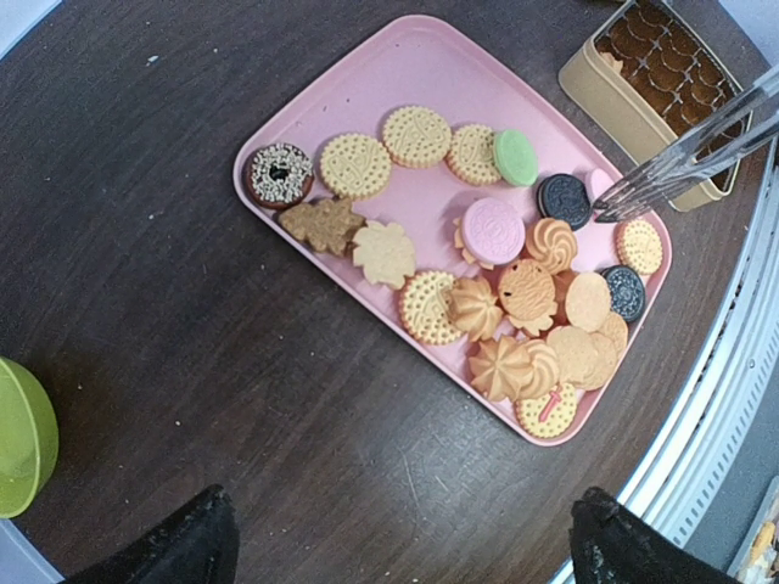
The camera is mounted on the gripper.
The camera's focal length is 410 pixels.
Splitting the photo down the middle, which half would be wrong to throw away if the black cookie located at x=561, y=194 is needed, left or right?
right
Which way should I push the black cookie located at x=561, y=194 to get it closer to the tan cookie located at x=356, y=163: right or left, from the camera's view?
left
